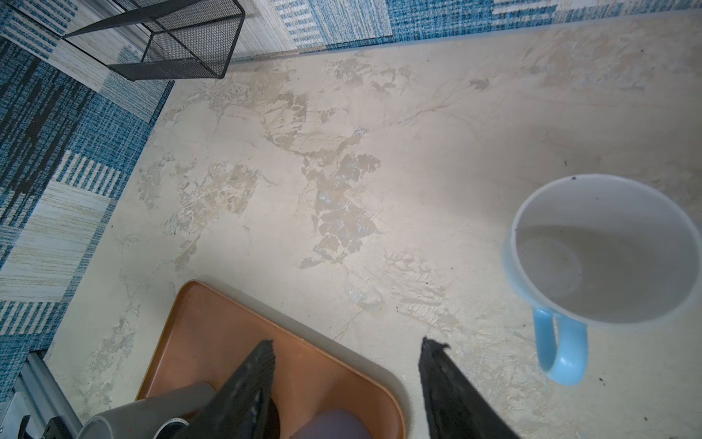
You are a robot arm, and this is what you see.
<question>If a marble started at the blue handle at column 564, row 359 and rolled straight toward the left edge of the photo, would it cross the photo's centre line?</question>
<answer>yes</answer>
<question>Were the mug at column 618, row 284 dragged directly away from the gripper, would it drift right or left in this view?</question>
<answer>right</answer>
